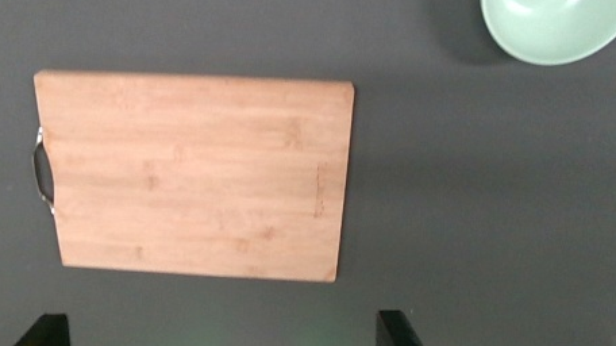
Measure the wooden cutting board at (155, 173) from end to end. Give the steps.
Physical span ≈ 32.4 cm
Edge pixels: (51, 168), (344, 182)
Span in the image = sqrt((344 - 51)^2 + (182 - 168)^2) = 293 px
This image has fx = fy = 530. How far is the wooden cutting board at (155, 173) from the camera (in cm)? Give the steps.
Distance = focal length * physical span / span in the image = 530 * 32.4 / 293 = 58.6 cm
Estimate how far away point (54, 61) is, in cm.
54.5
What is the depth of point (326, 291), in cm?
63.2
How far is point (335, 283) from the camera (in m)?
0.626
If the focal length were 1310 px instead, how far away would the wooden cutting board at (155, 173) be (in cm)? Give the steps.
Distance = focal length * physical span / span in the image = 1310 * 32.4 / 293 = 144.9 cm
